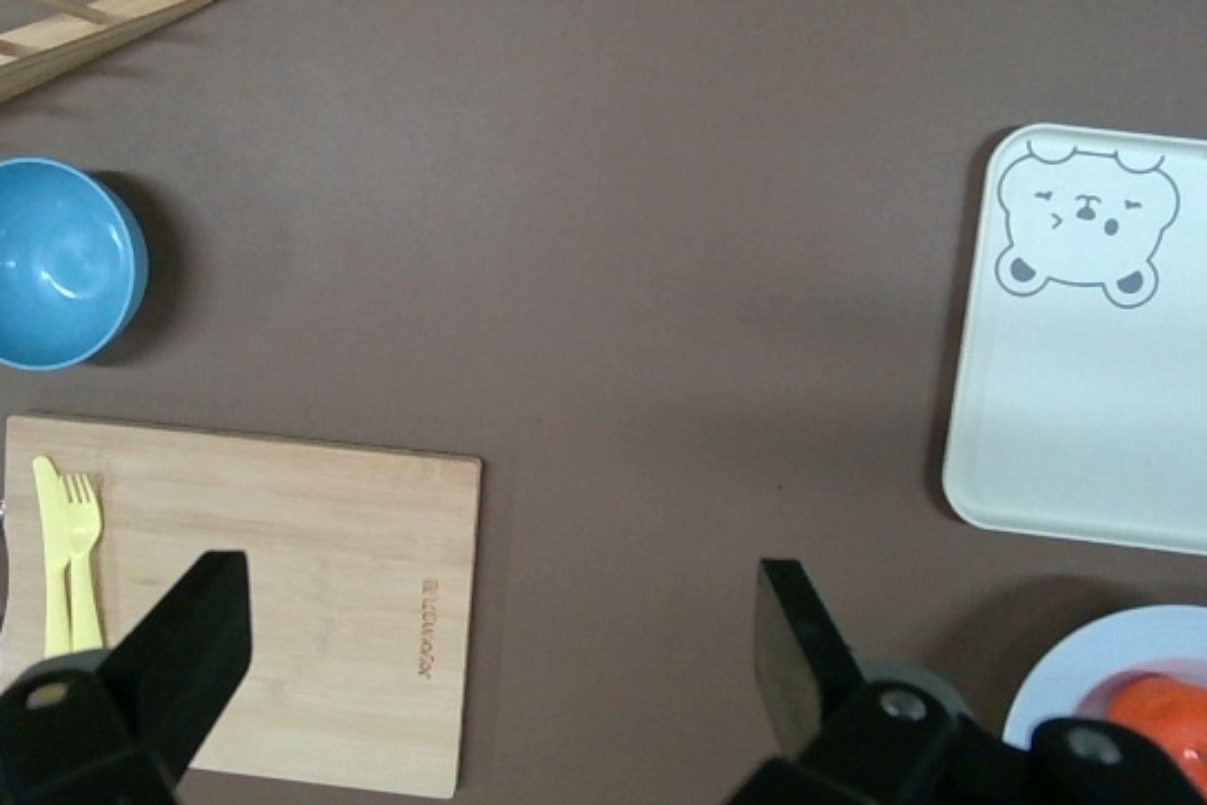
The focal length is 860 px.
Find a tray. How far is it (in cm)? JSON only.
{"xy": [1108, 405], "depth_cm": 56.3}
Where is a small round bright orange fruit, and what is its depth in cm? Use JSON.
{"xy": [1190, 721], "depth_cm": 54.1}
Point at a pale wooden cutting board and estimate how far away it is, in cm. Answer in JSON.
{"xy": [356, 537], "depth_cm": 58.4}
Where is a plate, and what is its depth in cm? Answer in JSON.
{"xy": [1205, 648], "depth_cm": 55.3}
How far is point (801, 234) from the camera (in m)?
0.572
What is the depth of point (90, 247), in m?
0.585
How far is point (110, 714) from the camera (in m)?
0.103
